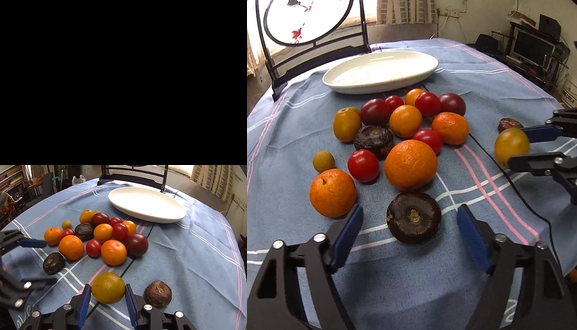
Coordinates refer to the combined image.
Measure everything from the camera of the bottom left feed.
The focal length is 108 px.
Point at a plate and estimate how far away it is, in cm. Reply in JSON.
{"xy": [146, 203], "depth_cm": 31.9}
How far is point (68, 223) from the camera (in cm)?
23.8
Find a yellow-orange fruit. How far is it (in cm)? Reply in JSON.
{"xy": [108, 288], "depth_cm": 10.6}
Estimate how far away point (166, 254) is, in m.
0.187
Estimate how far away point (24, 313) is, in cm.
11.9
